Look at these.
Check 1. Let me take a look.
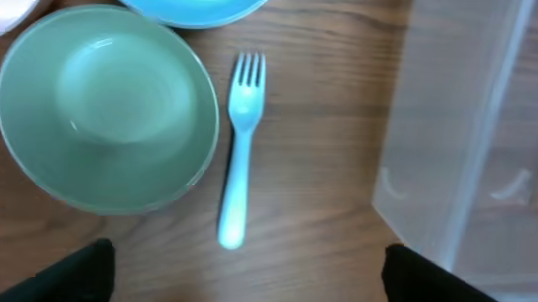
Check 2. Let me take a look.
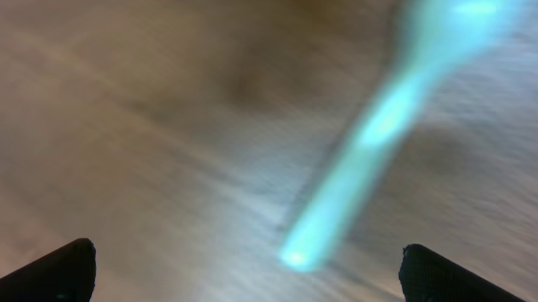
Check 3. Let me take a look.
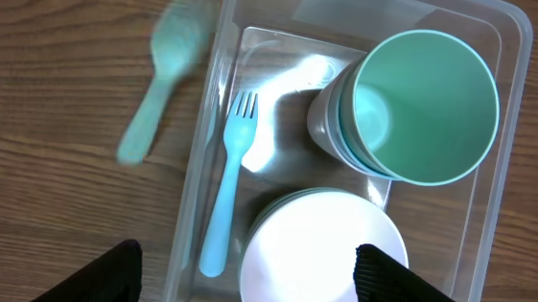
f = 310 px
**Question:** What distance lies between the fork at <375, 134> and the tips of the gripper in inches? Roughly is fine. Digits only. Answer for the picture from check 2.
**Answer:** 3

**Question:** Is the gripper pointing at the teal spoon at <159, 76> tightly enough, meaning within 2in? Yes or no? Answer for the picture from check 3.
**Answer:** no

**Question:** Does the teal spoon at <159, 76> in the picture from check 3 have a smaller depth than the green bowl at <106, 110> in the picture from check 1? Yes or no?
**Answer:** no

